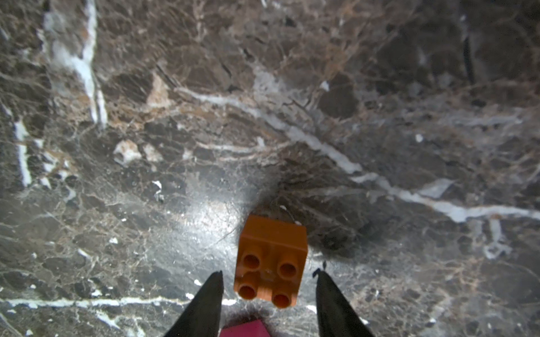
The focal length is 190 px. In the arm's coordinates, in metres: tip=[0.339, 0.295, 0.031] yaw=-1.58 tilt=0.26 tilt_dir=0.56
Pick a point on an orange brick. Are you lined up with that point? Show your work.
Orange brick: at (273, 242)
Going straight down, the gripper lands at: (268, 281)
Error right in the picture: about 0.003 m
Error up in the picture: about 0.024 m
Picture right, in the arm's axes = (cos(yaw), sin(yaw)) = (cos(-1.58), sin(-1.58)) = (-0.009, -1.000)
Picture up, in the arm's axes = (-sin(yaw), cos(yaw)) = (1.000, -0.009)
Move = error right * picture right + error up * picture up = 0.003 * (-0.009, -1.000) + 0.024 * (1.000, -0.009) = (0.024, -0.003) m
New position = tip + move = (0.339, 0.295) + (0.024, -0.003) = (0.363, 0.292) m
Distance to move = sqrt(0.024^2 + (-0.003)^2) = 0.024 m
Lined up (within 0.02 m)? 0.024 >= 0.02, so no
